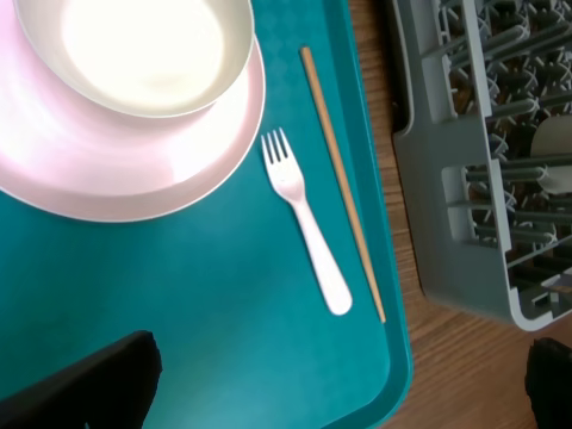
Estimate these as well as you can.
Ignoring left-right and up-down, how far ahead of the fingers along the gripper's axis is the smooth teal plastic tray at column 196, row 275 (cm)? 16.2 cm.
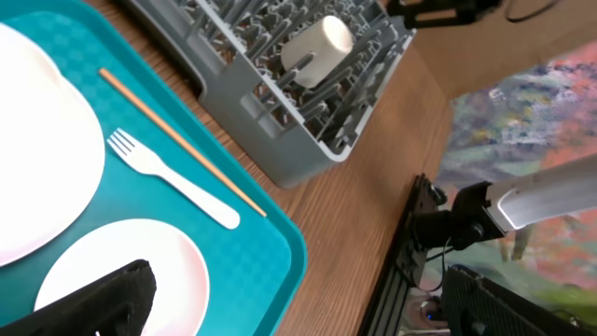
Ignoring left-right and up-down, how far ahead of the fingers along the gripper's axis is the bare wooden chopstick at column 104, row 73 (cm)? 24.8 cm.
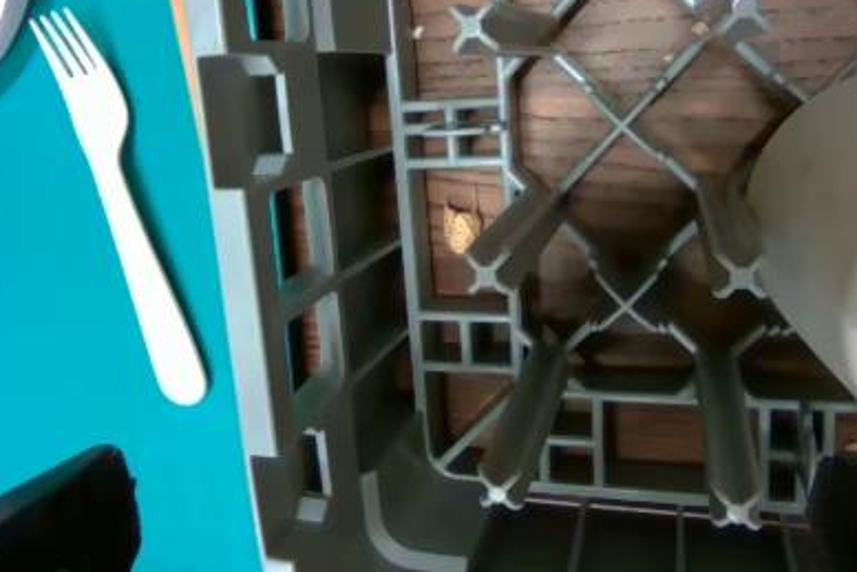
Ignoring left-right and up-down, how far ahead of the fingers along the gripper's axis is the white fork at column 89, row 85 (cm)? 19.6 cm.
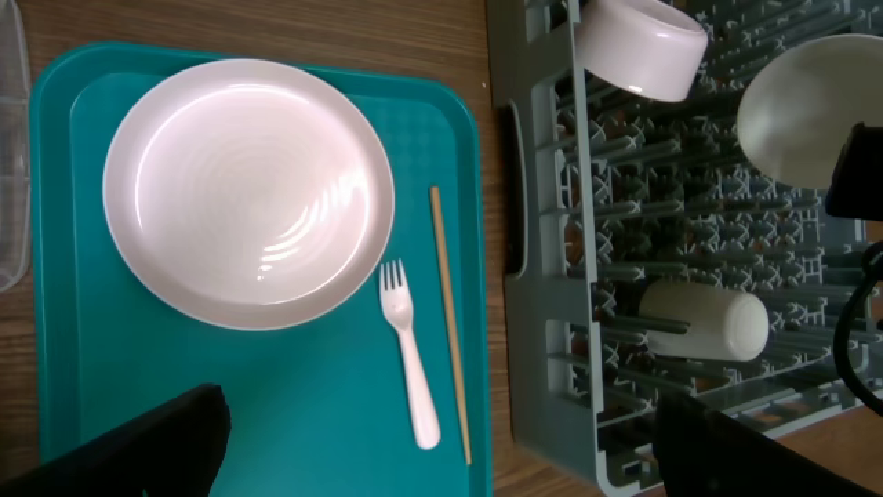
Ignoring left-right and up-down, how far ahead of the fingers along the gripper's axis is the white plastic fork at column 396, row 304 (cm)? 23.2 cm.
